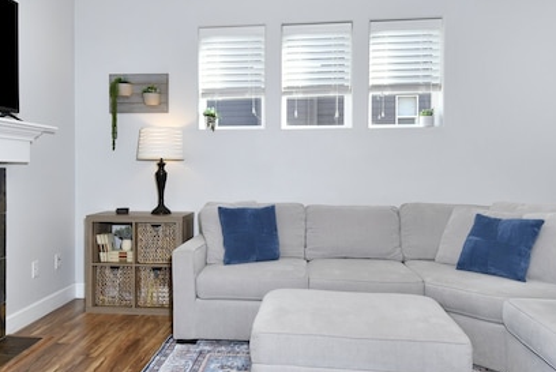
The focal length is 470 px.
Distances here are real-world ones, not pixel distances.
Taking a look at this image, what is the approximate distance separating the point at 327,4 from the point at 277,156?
1.29 m

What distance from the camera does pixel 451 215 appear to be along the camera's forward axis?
3414 mm

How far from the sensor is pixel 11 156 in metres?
2.72

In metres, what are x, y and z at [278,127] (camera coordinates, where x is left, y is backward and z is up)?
(0.00, -3.86, 0.48)

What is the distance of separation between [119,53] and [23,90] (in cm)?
98

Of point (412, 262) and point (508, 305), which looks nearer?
point (508, 305)

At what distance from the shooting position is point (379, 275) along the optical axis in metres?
2.97

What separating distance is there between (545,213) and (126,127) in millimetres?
3160

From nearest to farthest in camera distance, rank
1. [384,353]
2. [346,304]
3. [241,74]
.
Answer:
[384,353]
[346,304]
[241,74]

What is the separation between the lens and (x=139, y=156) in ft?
11.9

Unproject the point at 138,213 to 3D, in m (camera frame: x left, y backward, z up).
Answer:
(1.13, -3.75, -0.22)

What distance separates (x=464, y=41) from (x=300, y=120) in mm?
1400

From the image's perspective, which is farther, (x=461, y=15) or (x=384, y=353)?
(x=461, y=15)

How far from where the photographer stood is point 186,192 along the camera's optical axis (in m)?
3.92

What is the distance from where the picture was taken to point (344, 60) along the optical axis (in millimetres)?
3842

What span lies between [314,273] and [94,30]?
2.75m

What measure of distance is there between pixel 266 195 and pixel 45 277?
1.82 meters

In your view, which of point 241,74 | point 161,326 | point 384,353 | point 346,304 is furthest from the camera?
point 241,74

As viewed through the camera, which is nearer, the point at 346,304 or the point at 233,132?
the point at 346,304

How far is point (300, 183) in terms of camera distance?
3.87m

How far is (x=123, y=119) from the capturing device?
155 inches

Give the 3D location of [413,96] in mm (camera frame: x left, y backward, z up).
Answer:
(-1084, -3849, 729)

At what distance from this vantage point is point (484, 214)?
3179 mm
